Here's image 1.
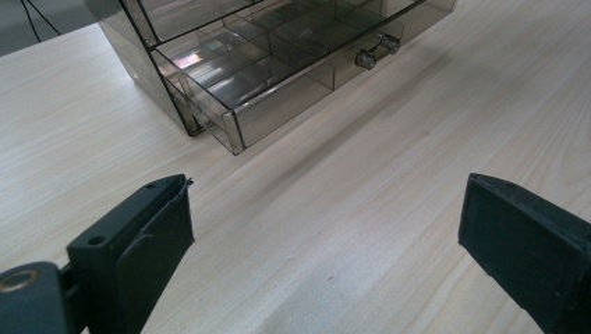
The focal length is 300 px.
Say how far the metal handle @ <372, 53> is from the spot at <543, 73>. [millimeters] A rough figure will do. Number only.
156
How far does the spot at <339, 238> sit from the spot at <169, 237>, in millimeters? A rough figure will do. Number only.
103
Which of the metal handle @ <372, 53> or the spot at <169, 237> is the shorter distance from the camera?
spot at <169, 237>
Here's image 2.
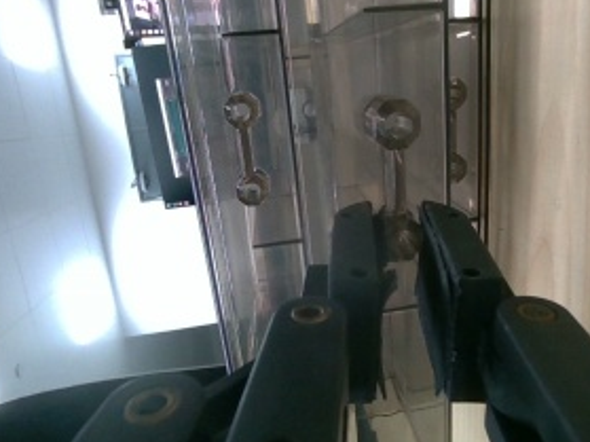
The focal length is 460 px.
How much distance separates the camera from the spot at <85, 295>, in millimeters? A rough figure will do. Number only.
3597
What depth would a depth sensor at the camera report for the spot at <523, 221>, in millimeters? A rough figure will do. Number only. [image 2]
142
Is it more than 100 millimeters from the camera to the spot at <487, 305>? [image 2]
no
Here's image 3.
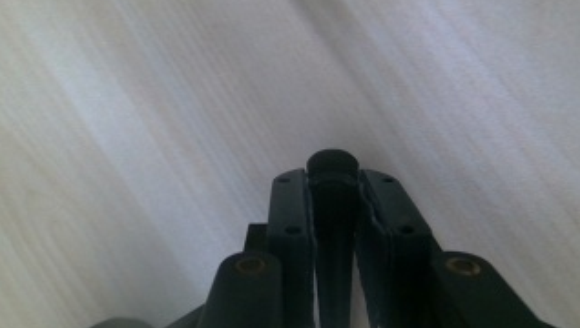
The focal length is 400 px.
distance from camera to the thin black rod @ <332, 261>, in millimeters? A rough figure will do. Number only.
93
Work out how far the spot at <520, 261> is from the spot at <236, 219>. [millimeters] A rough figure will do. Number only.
88
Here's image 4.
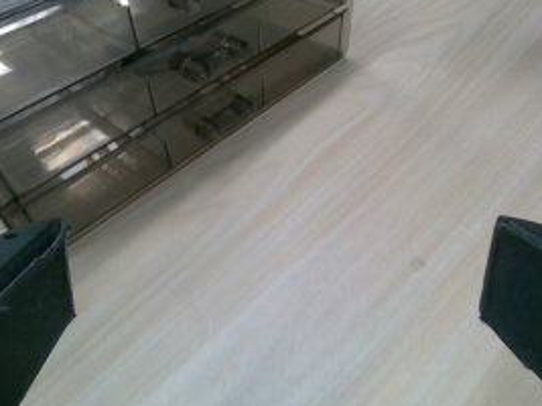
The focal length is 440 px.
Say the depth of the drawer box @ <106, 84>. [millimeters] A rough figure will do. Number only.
175
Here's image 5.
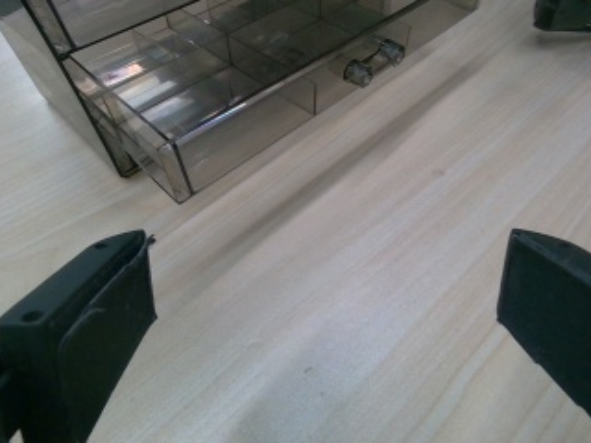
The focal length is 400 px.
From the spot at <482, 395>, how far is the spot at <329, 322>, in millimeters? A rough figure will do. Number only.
59
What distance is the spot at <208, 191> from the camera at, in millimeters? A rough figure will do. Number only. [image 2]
159
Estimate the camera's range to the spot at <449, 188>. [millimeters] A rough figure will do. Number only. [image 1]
178
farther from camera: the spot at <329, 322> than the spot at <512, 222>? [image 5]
no
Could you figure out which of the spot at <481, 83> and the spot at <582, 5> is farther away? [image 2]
spot at <481, 83>
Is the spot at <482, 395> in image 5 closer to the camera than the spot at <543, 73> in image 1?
yes
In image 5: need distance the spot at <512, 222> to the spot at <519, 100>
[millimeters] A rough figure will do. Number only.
101
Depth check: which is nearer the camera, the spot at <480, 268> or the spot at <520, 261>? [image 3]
spot at <480, 268>
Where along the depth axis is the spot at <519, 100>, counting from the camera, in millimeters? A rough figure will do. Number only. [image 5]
244
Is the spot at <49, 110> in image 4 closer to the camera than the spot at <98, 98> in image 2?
yes
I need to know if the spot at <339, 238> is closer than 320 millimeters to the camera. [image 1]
yes
